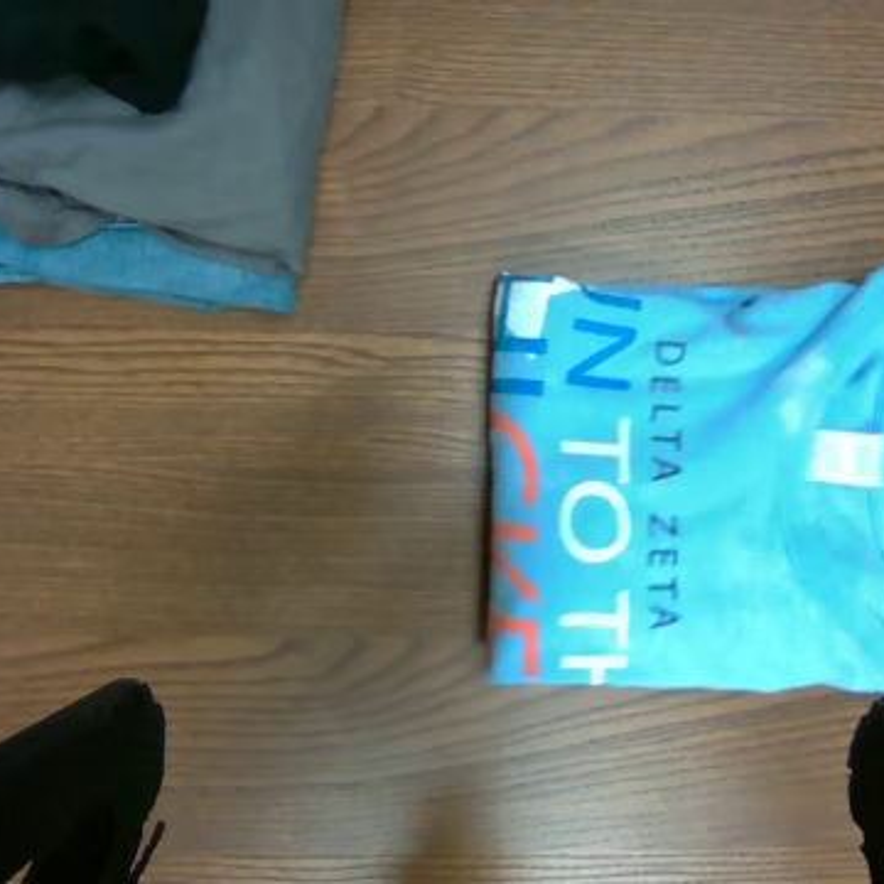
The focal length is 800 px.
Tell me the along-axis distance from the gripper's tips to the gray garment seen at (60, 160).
29.0 centimeters
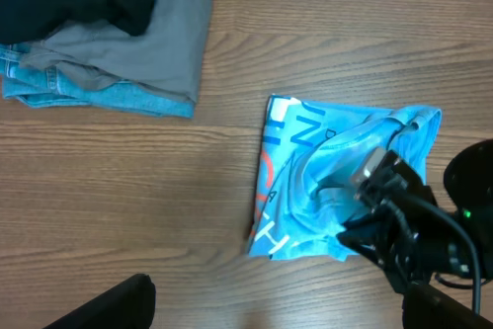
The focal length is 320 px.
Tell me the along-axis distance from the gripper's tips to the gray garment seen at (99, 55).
29.2 centimeters
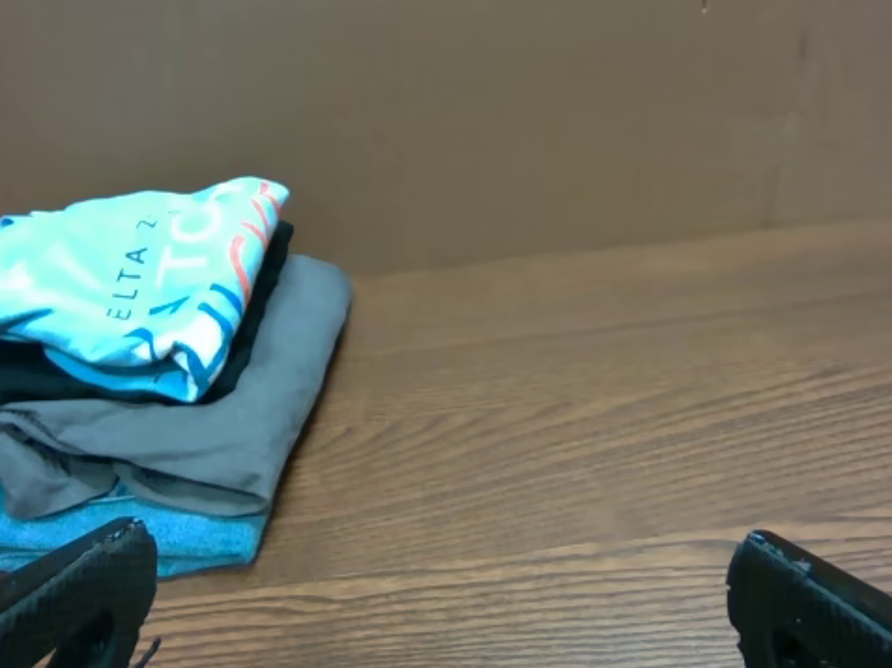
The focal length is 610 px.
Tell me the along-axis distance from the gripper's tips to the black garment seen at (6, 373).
20.7 centimeters
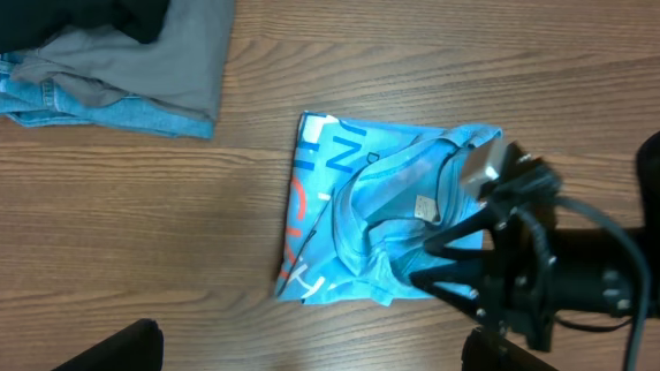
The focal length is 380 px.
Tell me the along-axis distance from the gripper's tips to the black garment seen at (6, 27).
26.2 centimeters
